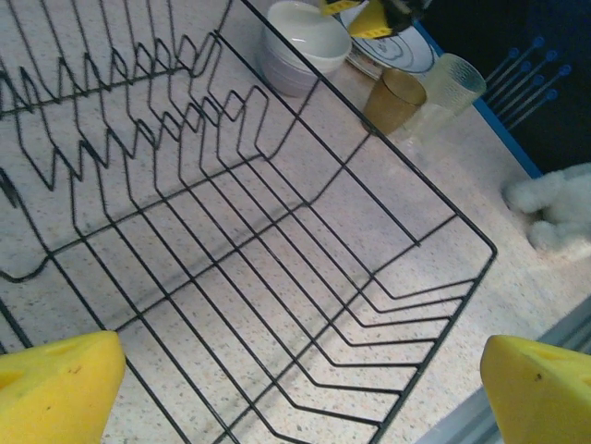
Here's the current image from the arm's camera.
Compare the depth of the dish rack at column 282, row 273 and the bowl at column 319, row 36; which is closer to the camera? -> dish rack
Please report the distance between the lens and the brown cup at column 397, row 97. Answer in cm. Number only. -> 47.1
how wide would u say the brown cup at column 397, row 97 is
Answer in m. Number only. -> 0.086
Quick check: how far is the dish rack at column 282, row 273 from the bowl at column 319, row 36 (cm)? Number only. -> 32.4
